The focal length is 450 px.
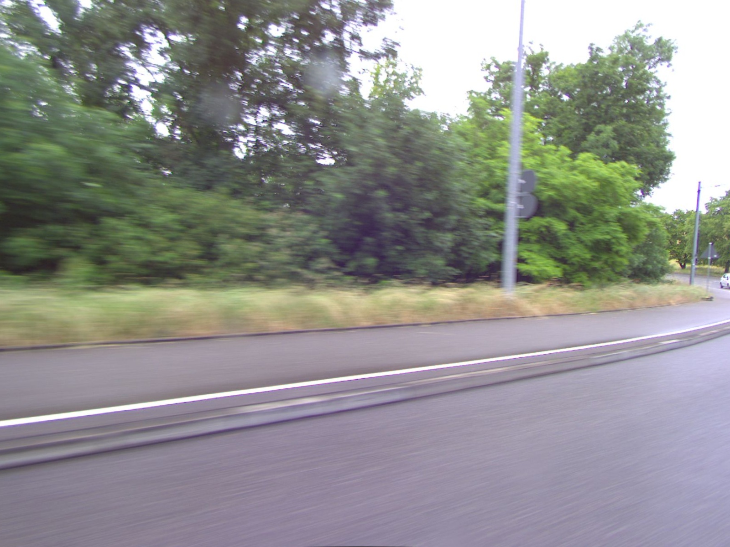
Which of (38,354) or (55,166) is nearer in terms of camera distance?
(38,354)

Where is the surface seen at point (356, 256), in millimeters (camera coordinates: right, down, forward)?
(-226, -449, 12107)

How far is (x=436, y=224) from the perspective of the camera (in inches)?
542

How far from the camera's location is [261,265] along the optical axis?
10.9 metres

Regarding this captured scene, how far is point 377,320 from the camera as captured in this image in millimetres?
9197

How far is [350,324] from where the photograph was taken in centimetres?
838

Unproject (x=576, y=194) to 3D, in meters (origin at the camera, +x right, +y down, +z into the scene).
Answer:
(7.31, -2.62, 15.55)

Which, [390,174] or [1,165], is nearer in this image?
[1,165]

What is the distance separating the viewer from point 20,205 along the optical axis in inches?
315

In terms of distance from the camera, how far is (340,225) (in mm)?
11806

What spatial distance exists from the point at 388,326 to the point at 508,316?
12.8 feet

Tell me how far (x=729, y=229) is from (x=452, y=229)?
75.8m

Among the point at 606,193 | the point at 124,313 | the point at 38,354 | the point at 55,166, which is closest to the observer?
the point at 38,354

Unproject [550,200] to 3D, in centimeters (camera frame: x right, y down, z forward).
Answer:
(660, -250, 1605)

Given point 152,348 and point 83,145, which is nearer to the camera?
point 152,348

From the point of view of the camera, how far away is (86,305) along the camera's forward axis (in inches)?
260

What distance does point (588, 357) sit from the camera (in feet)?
24.4

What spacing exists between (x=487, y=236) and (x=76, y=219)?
422 inches

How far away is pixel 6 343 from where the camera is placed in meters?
5.79

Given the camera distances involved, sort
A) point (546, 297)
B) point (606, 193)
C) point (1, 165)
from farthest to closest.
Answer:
point (606, 193), point (546, 297), point (1, 165)

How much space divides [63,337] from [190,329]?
5.39 feet

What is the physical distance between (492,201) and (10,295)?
546 inches

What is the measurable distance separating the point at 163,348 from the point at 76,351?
102 cm
